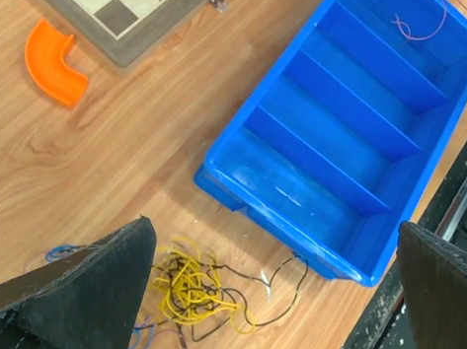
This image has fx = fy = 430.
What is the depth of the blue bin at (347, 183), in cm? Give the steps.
True span ≈ 19.5 cm
Edges: (281, 57), (433, 168)
Apparent span = √((433 − 281)² + (168 − 57)²) = 188 px
Distance = focal length × true span ÷ apparent span = 430 × 19.5 ÷ 188 = 44.6 cm
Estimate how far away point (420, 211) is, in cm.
53.8
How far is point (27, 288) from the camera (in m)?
0.086
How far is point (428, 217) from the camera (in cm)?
55.3
